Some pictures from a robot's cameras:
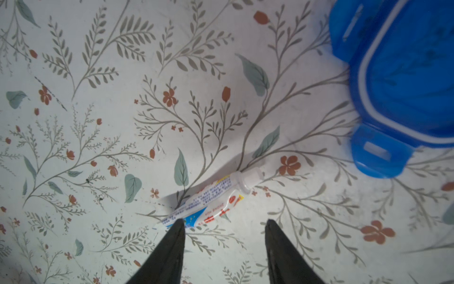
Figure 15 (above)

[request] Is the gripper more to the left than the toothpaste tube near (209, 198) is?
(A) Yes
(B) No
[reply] (B)
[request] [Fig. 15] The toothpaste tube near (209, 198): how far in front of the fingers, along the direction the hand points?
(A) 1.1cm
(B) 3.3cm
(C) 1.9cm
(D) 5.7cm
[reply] (B)
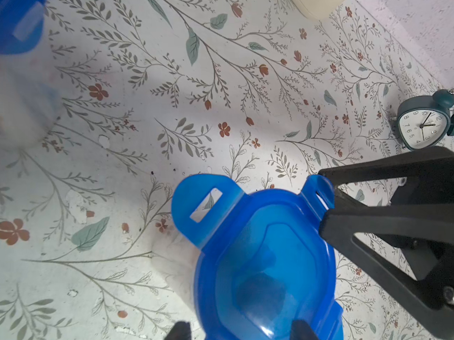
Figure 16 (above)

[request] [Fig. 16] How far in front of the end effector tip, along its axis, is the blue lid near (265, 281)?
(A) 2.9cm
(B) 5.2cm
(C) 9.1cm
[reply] (A)
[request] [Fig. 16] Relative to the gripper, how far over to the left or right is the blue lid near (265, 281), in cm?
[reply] Right by 1.0cm
